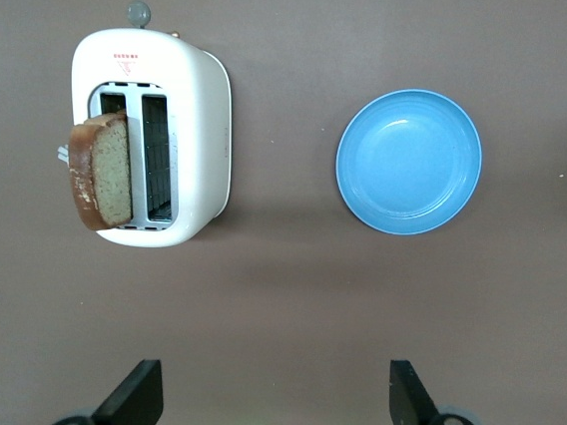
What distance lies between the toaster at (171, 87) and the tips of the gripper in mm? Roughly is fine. 309 millimeters
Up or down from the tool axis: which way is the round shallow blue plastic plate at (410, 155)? up
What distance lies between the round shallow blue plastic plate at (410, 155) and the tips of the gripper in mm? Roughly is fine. 438 millimeters
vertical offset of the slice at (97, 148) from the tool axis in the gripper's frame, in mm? 111 millimeters up
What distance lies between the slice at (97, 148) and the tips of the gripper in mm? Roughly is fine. 270 millimeters
